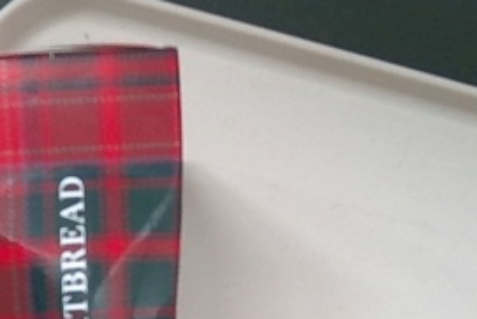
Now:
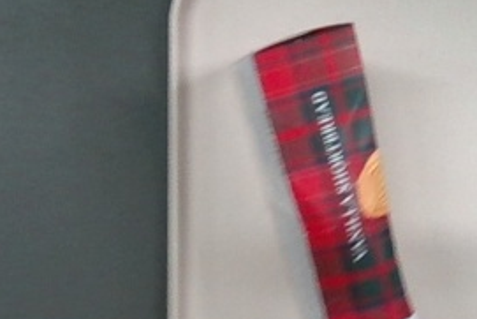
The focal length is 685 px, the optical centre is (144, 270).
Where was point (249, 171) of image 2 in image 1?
hidden
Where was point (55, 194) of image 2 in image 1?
out of view
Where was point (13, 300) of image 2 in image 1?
out of view
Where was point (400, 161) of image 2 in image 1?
out of view
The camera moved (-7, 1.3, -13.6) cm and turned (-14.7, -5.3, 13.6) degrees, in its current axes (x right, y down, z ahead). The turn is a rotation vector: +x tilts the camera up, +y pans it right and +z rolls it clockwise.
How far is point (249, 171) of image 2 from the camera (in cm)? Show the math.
Match in image 1: hidden, so can't triangulate
Depth ~ 36.8 cm
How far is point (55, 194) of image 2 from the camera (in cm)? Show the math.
Match in image 1: out of view, so can't triangulate
Depth ~ 37.5 cm
